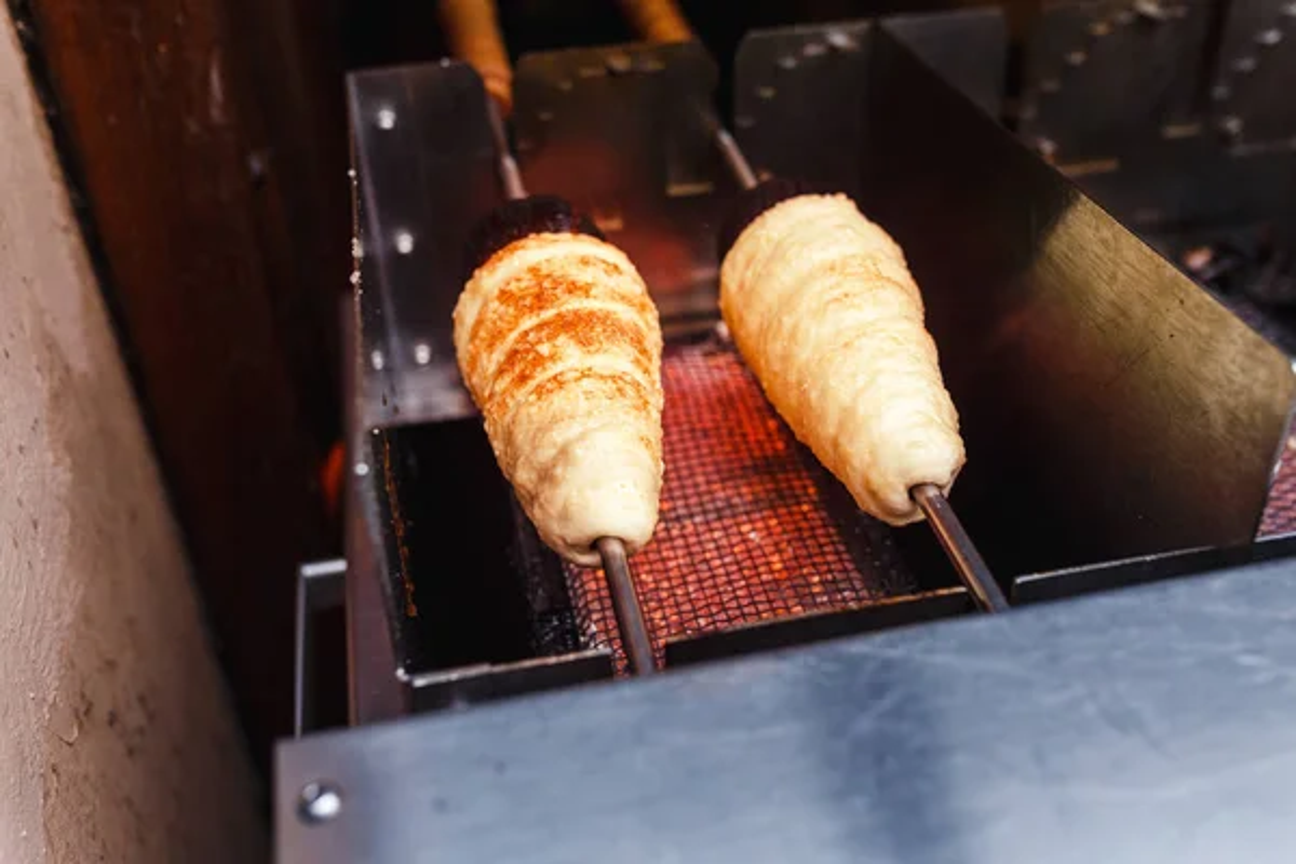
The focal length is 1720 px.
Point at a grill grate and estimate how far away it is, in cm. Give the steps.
Position in the image: (739, 521)
Edges: (692, 348), (765, 616)
Size in pixels = √((765 − 692)² + (616 − 348)²) = 278 px
Real size ≈ 14.0 cm
Depth = focal length × real size / size in pixels = 1720 × 14.0 / 278 = 86.6 cm
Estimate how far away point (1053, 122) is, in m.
1.01
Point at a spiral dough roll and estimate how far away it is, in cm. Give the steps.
Position in the image: (845, 351)
Edges: (772, 208), (919, 515)
Size in pixels = √((919 − 772)² + (515 − 208)²) = 340 px
Real size ≈ 15.9 cm
Depth = focal length × real size / size in pixels = 1720 × 15.9 / 340 = 80.4 cm
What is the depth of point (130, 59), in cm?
89.6
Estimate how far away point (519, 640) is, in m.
0.84
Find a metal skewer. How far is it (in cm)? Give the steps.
Position in the image: (603, 545)
Edges: (487, 100), (646, 670)
Size in pixels = √((646 − 487)² + (670 − 100)²) = 592 px
Real size ≈ 24.0 cm
Depth = focal length × real size / size in pixels = 1720 × 24.0 / 592 = 69.7 cm
